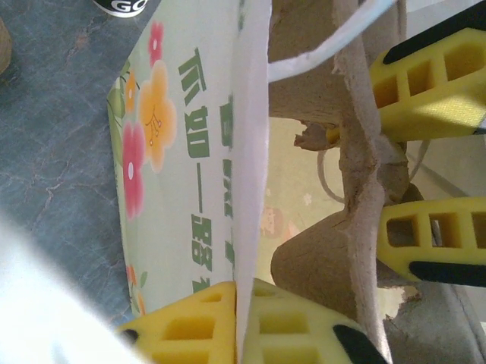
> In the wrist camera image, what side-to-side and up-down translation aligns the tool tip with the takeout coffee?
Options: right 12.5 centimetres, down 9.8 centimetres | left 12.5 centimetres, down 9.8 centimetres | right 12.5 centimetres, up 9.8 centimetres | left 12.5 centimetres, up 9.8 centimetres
left 12.5 centimetres, up 9.8 centimetres
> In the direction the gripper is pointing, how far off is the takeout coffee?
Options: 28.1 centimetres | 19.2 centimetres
28.1 centimetres
